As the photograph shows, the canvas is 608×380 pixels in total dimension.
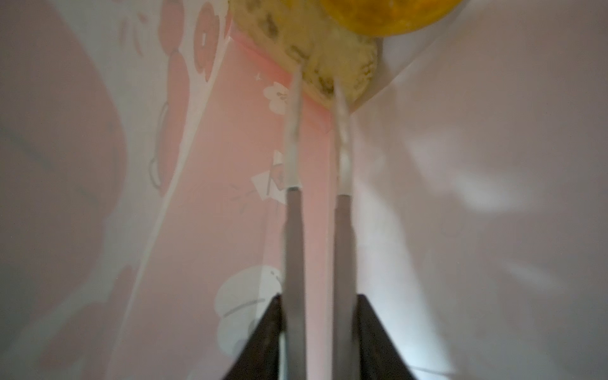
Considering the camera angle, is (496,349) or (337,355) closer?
(337,355)

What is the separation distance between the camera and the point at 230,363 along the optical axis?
148 millimetres

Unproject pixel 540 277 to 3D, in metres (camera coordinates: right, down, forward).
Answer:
(0.093, 0.037, 0.089)

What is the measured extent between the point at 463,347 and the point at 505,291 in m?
0.038

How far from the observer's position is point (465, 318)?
111mm

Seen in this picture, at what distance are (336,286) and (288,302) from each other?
0.022 metres

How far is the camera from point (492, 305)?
102mm

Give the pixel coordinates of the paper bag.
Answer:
(461, 197)

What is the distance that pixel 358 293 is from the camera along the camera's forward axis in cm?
17.4

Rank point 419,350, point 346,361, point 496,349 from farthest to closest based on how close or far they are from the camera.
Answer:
point 419,350
point 496,349
point 346,361

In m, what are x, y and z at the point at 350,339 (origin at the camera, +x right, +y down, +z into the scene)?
(0.012, 0.056, 0.081)

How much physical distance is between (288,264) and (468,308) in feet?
0.314

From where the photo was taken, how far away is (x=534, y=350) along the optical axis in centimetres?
9.0

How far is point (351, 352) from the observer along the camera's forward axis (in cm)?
8.0

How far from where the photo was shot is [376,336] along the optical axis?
0.228ft

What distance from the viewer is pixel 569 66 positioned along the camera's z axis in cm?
8.3

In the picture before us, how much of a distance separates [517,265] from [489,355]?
0.044 metres
